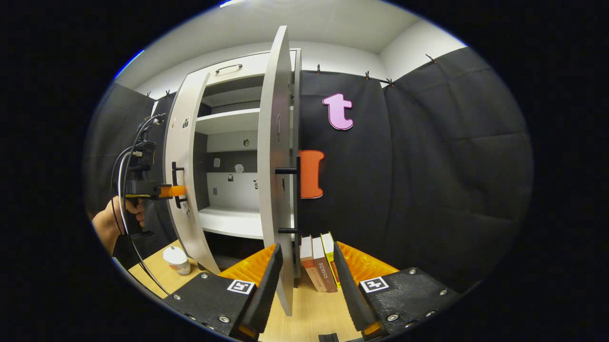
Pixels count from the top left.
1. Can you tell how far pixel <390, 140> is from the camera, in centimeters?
69.0 cm.
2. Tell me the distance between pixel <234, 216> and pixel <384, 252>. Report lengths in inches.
My estimate is 33.3 in.
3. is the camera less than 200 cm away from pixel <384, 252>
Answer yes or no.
Yes.
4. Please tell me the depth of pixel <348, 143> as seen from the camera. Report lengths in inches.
Pixel <348, 143> sits about 27.0 in away.
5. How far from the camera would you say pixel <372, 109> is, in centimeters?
Estimated at 67.8 cm.
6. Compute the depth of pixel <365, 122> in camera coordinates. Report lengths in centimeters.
That's 68.0 cm.
